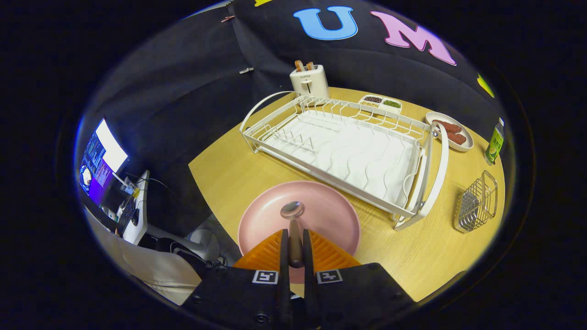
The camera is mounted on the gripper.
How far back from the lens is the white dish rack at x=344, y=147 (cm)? 32.5
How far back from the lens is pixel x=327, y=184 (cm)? 27.3
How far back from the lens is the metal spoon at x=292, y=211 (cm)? 22.3
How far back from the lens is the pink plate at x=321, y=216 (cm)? 21.9
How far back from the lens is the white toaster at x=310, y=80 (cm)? 40.4
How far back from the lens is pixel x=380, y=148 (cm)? 29.5
